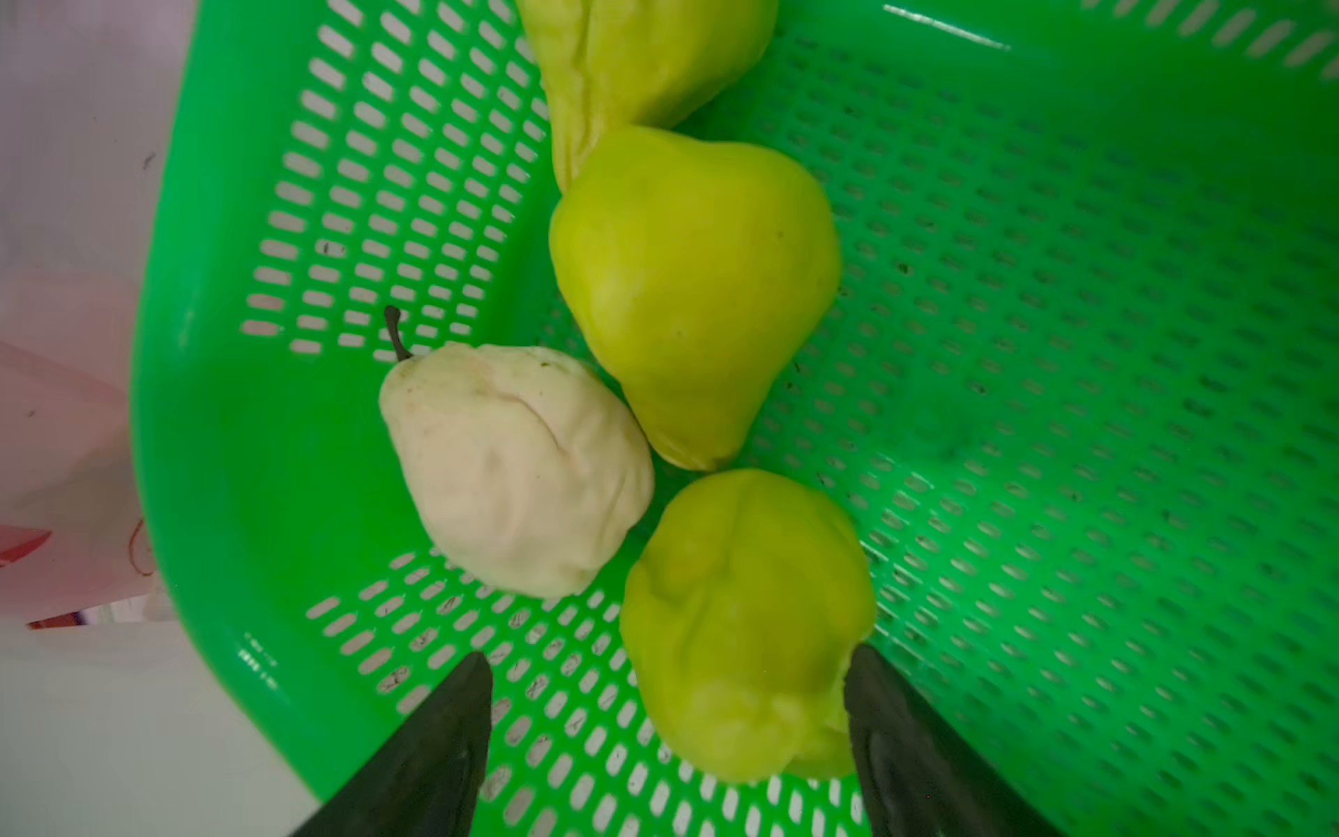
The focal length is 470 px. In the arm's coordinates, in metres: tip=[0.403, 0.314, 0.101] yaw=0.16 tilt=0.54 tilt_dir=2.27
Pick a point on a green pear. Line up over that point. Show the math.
Green pear: at (745, 623)
Where the gripper would land: (685, 640)
Offset right in the picture ≈ 0.014 m
Offset up in the picture ≈ 0.006 m
Picture right, in the arm's axes = (cos(yaw), sin(yaw)) = (cos(0.16), sin(0.16)) = (0.987, 0.159)
Picture up, in the arm's axes = (-sin(yaw), cos(yaw)) = (-0.159, 0.987)
Move = offset right · picture right + offset up · picture up = 0.014 · (0.987, 0.159) + 0.006 · (-0.159, 0.987) = (0.013, 0.008) m
Target = tip + move = (0.403, 0.314) + (0.013, 0.008) = (0.416, 0.322) m
Distance to move = √(0.013² + 0.008²) = 0.015 m
Lined up to begin with (within 0.02 m)? 0.015 < 0.02, so yes
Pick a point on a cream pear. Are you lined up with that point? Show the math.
Cream pear: at (515, 471)
Where the gripper would land: (685, 640)
Offset right in the picture ≈ -0.046 m
Offset up in the picture ≈ 0.036 m
Picture right, in the arm's axes = (cos(yaw), sin(yaw)) = (cos(0.16), sin(0.16)) = (0.987, 0.159)
Picture up, in the arm's axes = (-sin(yaw), cos(yaw)) = (-0.159, 0.987)
Move = offset right · picture right + offset up · picture up = -0.046 · (0.987, 0.159) + 0.036 · (-0.159, 0.987) = (-0.051, 0.028) m
Target = tip + move = (0.403, 0.314) + (-0.051, 0.028) = (0.352, 0.342) m
Distance to move = √((-0.051)² + 0.028²) = 0.058 m
Lined up (within 0.02 m)? 0.058 ≥ 0.02, so no
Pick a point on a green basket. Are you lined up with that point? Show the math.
Green basket: at (217, 436)
Where the gripper would land: (685, 640)
Offset right in the picture ≈ -0.129 m
Offset up in the picture ≈ 0.043 m
Picture right, in the arm's axes = (cos(yaw), sin(yaw)) = (cos(0.16), sin(0.16)) = (0.987, 0.159)
Picture up, in the arm's axes = (-sin(yaw), cos(yaw)) = (-0.159, 0.987)
Move = offset right · picture right + offset up · picture up = -0.129 · (0.987, 0.159) + 0.043 · (-0.159, 0.987) = (-0.134, 0.022) m
Target = tip + move = (0.403, 0.314) + (-0.134, 0.022) = (0.269, 0.336) m
Distance to move = √((-0.134)² + 0.022²) = 0.136 m
Lined up (within 0.02 m)? 0.136 ≥ 0.02, so no
